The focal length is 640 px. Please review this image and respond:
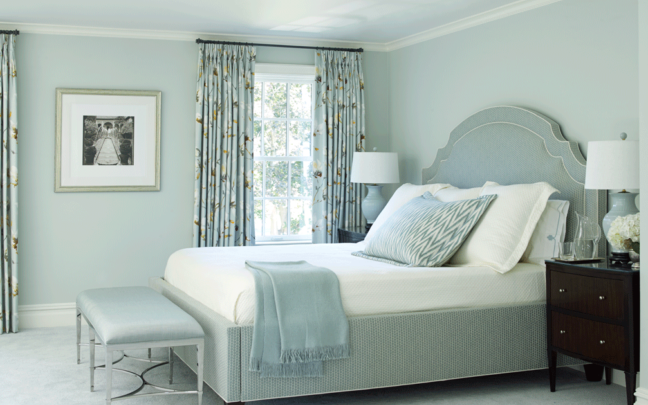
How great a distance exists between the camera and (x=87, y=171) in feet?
16.6

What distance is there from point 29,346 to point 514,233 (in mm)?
3301

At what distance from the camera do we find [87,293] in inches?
144

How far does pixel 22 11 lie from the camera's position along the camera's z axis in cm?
450

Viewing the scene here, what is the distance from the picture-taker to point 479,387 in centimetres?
350

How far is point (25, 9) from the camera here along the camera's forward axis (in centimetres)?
443

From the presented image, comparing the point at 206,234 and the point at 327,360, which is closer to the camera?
the point at 327,360

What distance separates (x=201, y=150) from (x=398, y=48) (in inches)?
77.0

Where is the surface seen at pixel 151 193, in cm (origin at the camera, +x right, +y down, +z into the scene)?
(-142, -7, 524)

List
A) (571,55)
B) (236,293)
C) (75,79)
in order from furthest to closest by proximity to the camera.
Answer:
1. (75,79)
2. (571,55)
3. (236,293)

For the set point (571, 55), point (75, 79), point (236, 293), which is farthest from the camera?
point (75, 79)

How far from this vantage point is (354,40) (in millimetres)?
5539

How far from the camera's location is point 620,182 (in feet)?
10.3

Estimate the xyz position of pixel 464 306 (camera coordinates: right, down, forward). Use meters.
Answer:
(0.73, 0.54, 3.31)

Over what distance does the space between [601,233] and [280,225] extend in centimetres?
285

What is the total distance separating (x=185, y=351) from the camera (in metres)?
3.51

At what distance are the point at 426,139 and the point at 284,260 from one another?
6.70 ft

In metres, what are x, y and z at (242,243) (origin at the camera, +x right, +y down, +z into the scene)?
(-0.68, 0.35, 5.31)

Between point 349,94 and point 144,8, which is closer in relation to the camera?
point 144,8

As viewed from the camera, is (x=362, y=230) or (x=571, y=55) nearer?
(x=571, y=55)

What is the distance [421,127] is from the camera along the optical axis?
17.4 ft

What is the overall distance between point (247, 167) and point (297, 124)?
2.15 feet

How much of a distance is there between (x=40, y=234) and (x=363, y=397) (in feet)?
9.94
